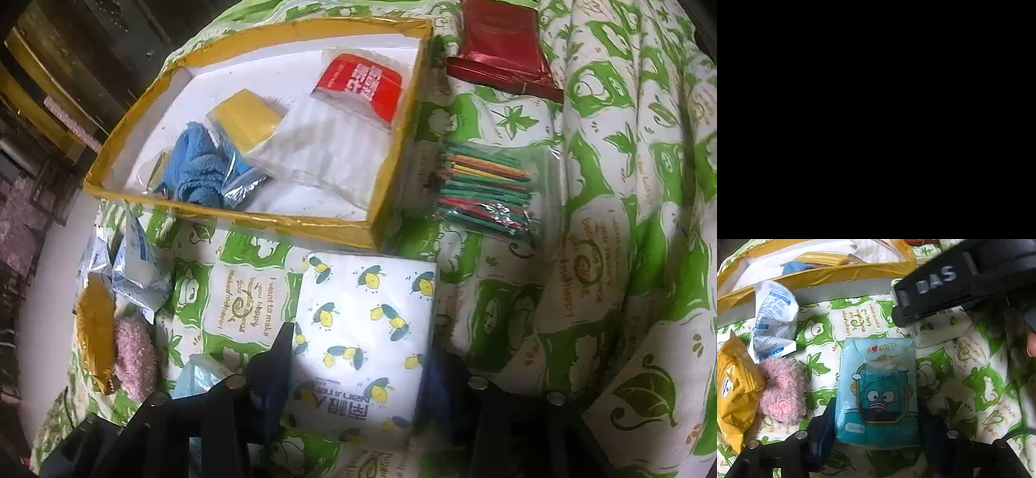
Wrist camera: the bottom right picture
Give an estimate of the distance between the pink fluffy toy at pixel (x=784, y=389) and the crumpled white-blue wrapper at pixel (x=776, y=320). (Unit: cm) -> About 6 cm, straight-line.
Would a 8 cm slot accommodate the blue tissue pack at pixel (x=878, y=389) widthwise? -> Yes
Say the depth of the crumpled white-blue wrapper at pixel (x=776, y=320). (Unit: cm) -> Roughly 12 cm from the viewpoint.
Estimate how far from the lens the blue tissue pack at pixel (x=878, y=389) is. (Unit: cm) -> It's 10 cm away.
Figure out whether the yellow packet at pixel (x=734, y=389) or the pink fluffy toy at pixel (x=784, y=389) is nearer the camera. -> The yellow packet is nearer the lens.
